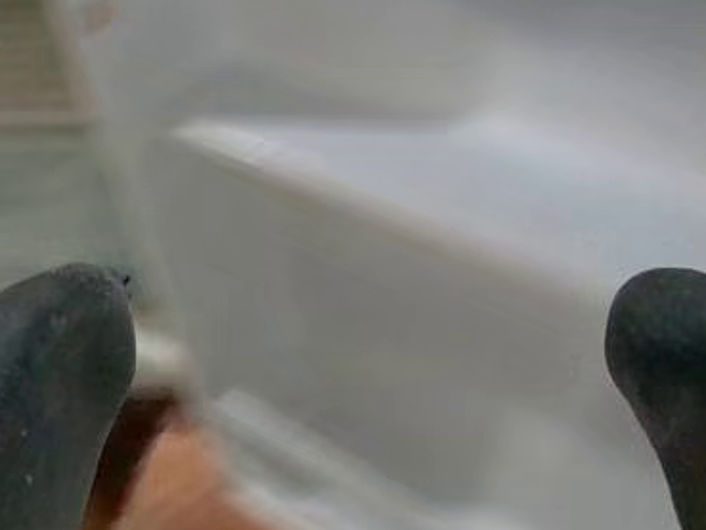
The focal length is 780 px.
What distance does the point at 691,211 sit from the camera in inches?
12.17

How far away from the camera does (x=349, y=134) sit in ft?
1.241

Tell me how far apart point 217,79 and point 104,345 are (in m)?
0.338

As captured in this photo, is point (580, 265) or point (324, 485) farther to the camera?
point (324, 485)

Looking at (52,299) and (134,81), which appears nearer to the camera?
(52,299)

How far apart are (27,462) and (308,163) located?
0.325 m

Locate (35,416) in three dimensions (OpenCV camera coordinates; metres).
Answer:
(-0.029, 0.014, 0.070)

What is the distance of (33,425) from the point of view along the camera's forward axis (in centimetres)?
7.0

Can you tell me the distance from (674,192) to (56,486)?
294 mm

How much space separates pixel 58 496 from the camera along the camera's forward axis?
7.8cm

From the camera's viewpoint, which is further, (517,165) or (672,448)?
(517,165)

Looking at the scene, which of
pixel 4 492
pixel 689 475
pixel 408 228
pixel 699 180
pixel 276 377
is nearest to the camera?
pixel 4 492

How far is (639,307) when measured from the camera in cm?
9.7

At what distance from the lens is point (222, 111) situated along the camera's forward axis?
0.410 m

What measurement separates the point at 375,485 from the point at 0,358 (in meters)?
0.491

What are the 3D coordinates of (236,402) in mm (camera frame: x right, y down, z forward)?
(-87, 101, 571)

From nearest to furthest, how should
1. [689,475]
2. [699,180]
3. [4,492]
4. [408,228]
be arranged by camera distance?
[4,492] < [689,475] < [699,180] < [408,228]

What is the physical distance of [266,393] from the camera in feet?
1.803

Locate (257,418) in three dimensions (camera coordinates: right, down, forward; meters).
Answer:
(-0.071, 0.112, 0.569)

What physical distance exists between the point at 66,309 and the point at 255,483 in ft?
1.864

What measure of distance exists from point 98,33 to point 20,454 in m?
0.368

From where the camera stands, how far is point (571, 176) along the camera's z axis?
1.100 feet

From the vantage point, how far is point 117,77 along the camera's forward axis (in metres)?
0.410
